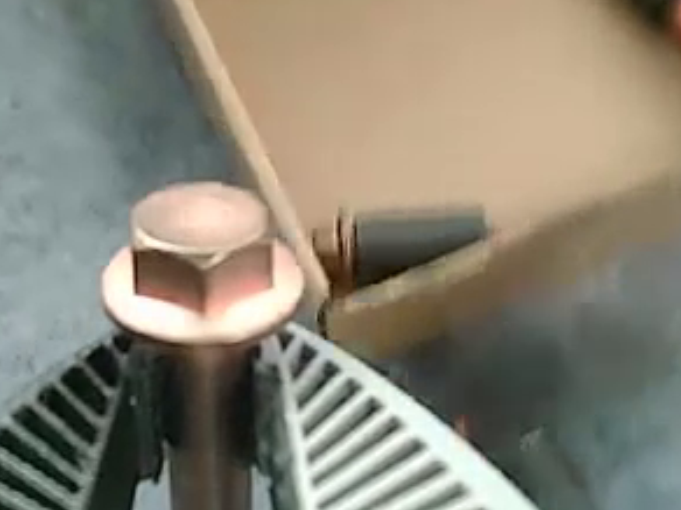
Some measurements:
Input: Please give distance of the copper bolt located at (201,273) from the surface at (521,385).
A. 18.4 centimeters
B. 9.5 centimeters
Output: A
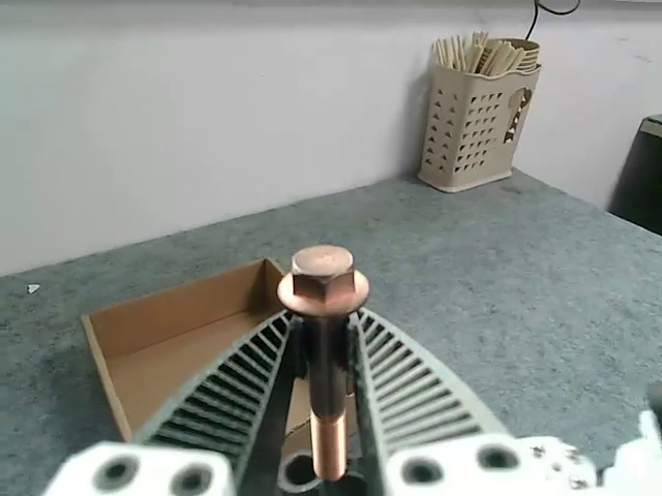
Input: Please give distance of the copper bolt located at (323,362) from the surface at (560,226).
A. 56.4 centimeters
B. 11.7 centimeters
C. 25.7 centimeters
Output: A
